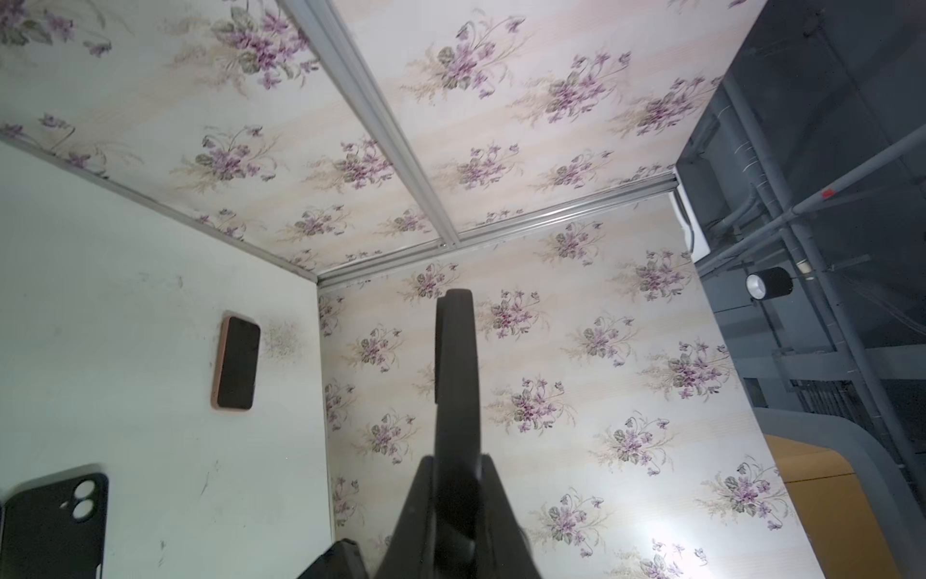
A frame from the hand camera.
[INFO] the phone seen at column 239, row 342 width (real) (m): 0.07
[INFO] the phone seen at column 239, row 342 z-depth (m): 0.58
